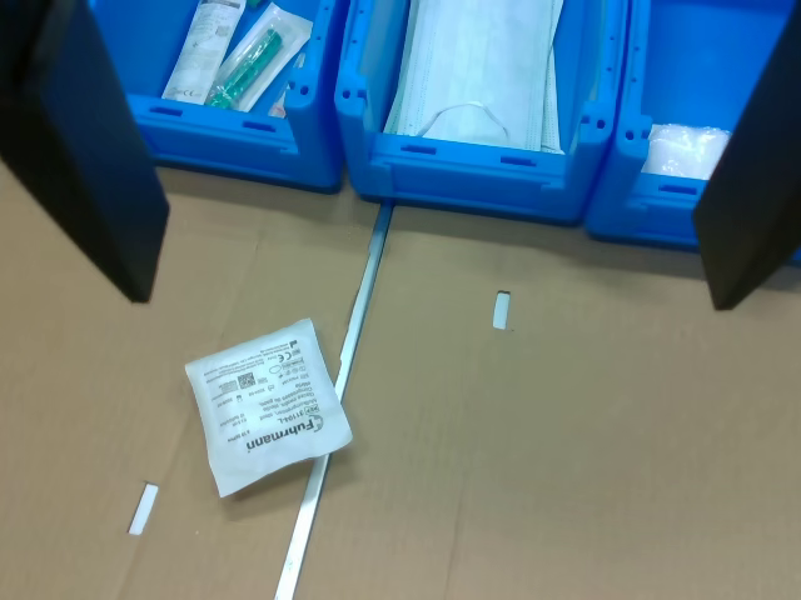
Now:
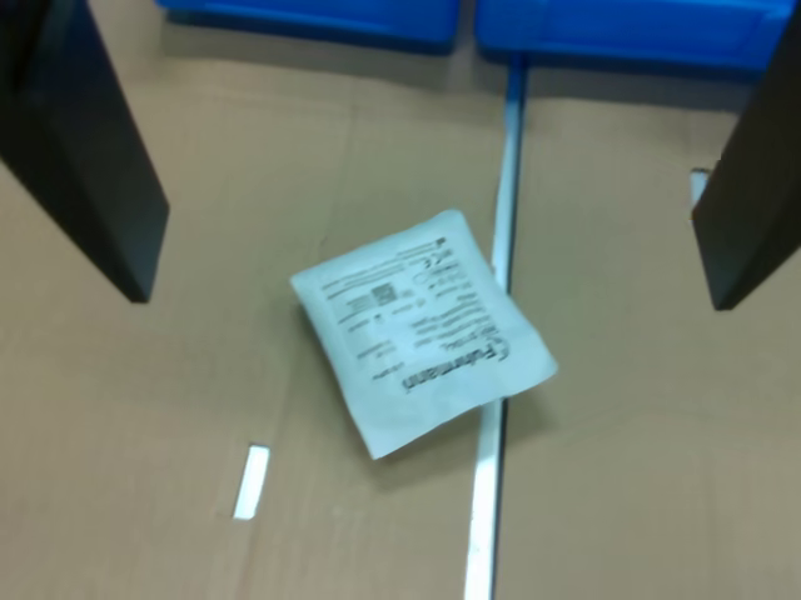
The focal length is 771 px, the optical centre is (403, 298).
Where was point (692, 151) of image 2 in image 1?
[501, 277]
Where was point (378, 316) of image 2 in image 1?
[239, 396]
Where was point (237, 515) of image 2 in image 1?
[131, 531]
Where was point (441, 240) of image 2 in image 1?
[293, 342]
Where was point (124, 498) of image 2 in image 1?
[56, 515]
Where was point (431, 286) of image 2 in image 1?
[280, 376]
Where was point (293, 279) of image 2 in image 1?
[186, 367]
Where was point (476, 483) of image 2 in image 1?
[298, 517]
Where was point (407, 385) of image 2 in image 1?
[249, 446]
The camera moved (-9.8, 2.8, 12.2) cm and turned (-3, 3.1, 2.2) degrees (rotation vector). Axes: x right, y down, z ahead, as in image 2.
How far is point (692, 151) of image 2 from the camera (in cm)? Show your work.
In image 1: (501, 277)
Lens distortion: small
Without the rotation = (501, 277) rotated by (3, -3.1, -2.2) degrees = (457, 234)
Shift in x = 457 - 692 = -235 px
Pixels from centre = 457 - 403 = 54 px
Depth = (focal length · move right - pixels from centre · move ahead) / shift = (771 · (-9.8) - 54 · 12.2) / (-235) = (-7555.8 - 658.8) / (-235) = -8214.6 / (-235) = 35.0 cm
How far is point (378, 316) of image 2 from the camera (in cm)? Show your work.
In image 1: (239, 396)
Lens distortion: small
Without the rotation = (239, 396) rotated by (3, -3.1, -2.2) degrees = (199, 363)
Shift in x = 199 - 378 = -179 px
Pixels from centre = 199 - 403 = -204 px
Depth = (focal length · move right - pixels from centre · move ahead) / shift = (771 · (-9.8) - (-204) · 12.2) / (-179) = (-7555.8 - (-2488.8)) / (-179) = -5067 / (-179) = 28.3 cm
